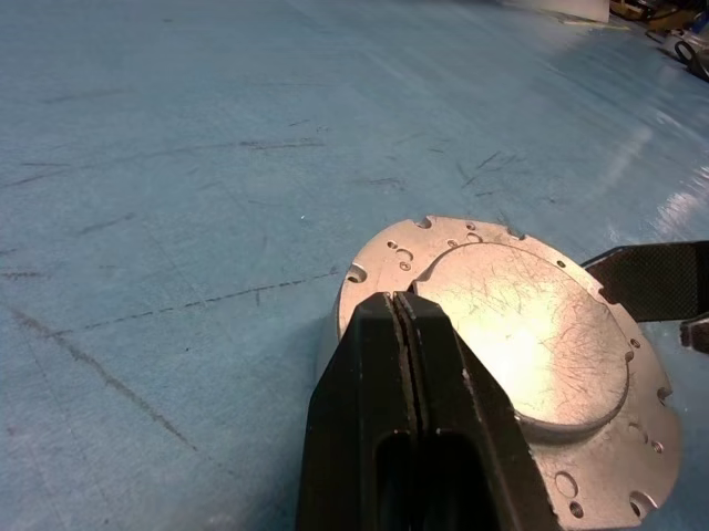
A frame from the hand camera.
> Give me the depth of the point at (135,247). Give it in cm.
Approximately 14.8 cm.
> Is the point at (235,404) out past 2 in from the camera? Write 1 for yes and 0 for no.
1
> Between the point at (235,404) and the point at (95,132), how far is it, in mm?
I get 139 mm.
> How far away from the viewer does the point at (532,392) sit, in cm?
9.9 cm, roughly.
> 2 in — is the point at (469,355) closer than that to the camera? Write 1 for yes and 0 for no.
0
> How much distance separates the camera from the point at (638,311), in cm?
The depth is 16.0 cm.
